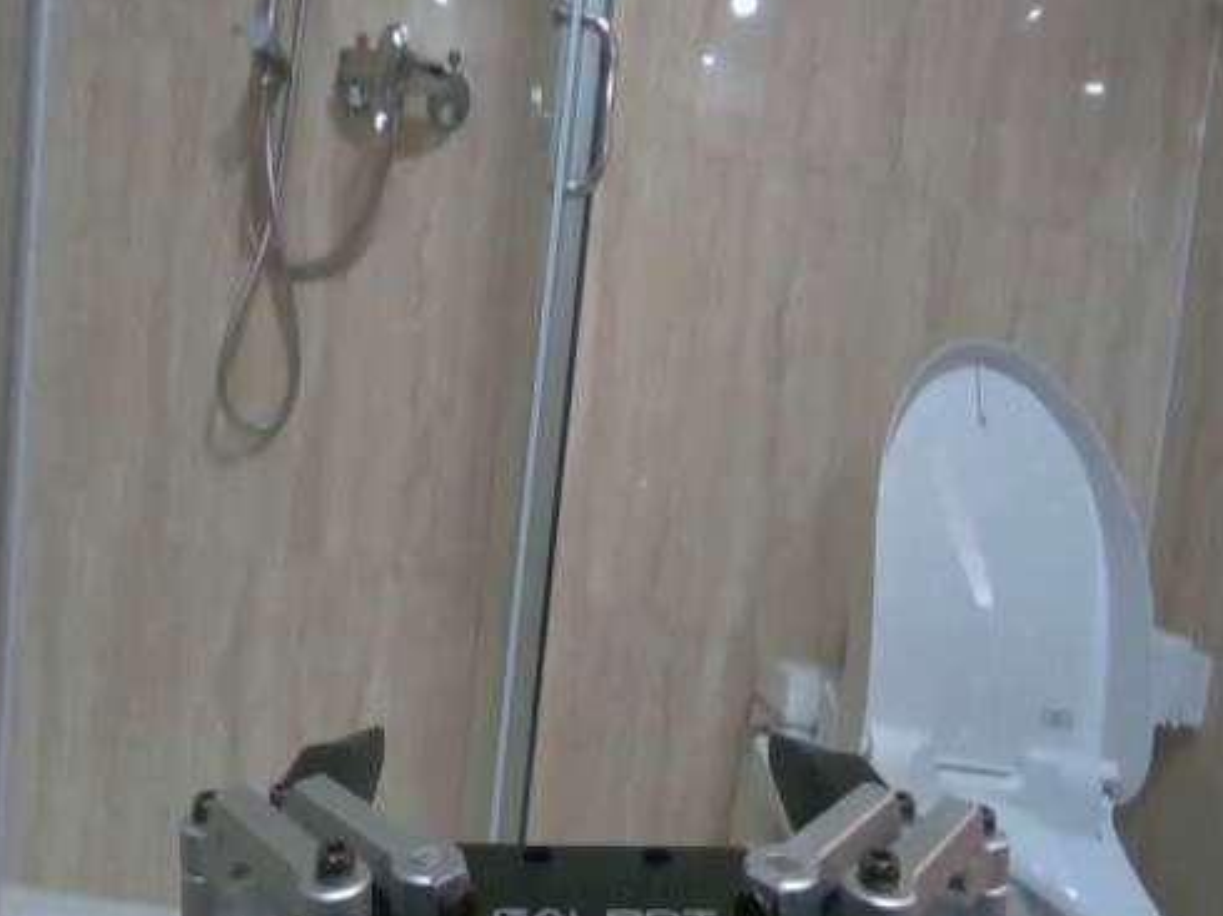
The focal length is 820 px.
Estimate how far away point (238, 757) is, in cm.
130.0
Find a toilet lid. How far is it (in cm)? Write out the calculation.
Pixel: (1012, 607)
Edge pixels: (876, 560), (1146, 575)
Apparent size = √((1146 - 876)² + (575 - 560)²) = 270 px
Physical size ≈ 37.2 cm
Distance from the camera = focal length × physical size / apparent size = 820 × 37.2 / 270 = 113.0 cm
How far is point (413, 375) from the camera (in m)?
1.33
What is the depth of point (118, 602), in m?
1.28
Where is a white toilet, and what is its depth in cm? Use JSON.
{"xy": [1017, 675], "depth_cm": 113.1}
